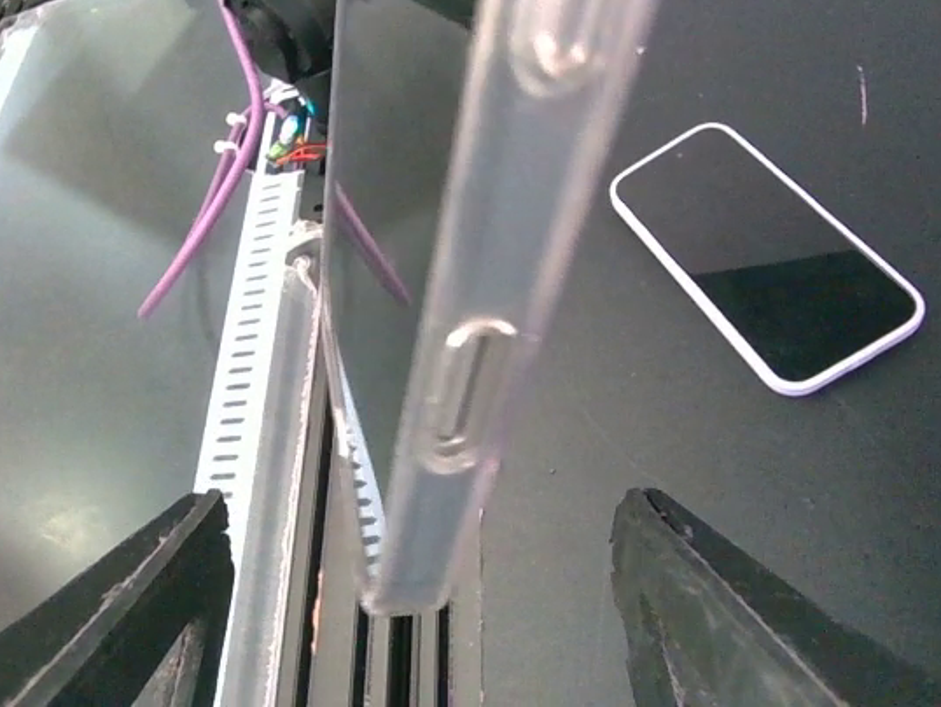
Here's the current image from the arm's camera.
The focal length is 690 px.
approx. length of the phone located at 796,291	6.1 inches
width of the phone located at 796,291 in scene	3.1 inches
depth reading for the phone located at 796,291	12.8 inches
